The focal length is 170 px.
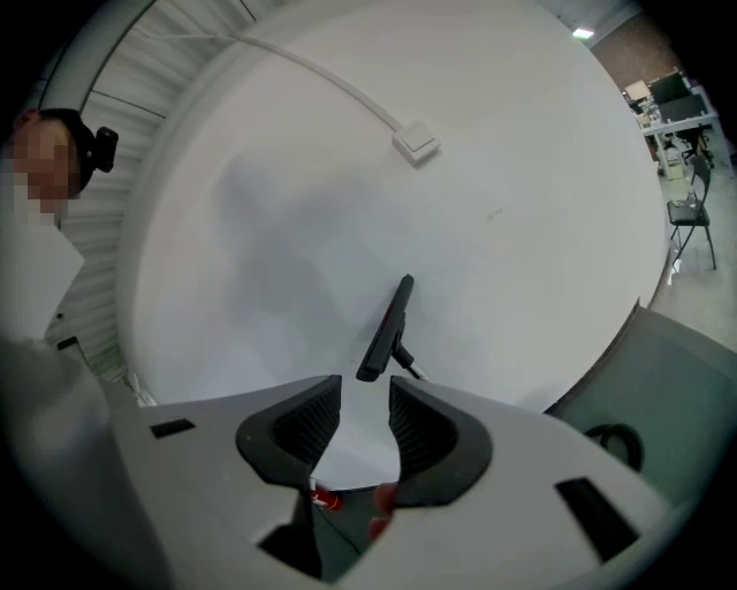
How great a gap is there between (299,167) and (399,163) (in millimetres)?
268

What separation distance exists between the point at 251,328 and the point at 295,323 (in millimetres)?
186

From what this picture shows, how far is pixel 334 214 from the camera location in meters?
0.427

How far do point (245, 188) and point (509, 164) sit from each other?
783 millimetres

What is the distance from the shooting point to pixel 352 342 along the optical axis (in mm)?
513

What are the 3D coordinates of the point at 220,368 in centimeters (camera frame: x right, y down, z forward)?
(-67.9, 34.5, 60.9)

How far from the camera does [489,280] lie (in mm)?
436

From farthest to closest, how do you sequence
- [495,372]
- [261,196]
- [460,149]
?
[495,372] → [261,196] → [460,149]

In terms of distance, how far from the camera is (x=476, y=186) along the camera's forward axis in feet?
1.238

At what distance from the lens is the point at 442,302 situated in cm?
46.2

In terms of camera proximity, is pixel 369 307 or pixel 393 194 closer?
pixel 393 194

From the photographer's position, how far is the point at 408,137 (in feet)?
1.077

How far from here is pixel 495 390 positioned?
0.526 m

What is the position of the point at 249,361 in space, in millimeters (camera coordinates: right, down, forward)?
(-471, 269, 573)

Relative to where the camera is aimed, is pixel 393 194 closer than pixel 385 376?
Yes

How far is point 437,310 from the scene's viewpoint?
1.538ft

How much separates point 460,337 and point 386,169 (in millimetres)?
512
